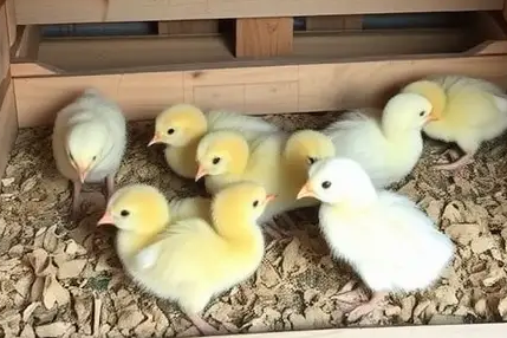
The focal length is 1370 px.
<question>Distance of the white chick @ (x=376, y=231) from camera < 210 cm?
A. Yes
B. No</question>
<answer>A</answer>
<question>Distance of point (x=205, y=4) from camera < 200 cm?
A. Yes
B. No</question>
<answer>A</answer>
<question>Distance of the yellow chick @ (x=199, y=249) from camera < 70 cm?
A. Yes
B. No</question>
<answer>B</answer>
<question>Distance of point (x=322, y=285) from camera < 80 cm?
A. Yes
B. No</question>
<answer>B</answer>
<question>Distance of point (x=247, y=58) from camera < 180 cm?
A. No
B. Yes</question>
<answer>B</answer>
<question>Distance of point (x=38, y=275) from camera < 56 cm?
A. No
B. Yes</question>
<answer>A</answer>
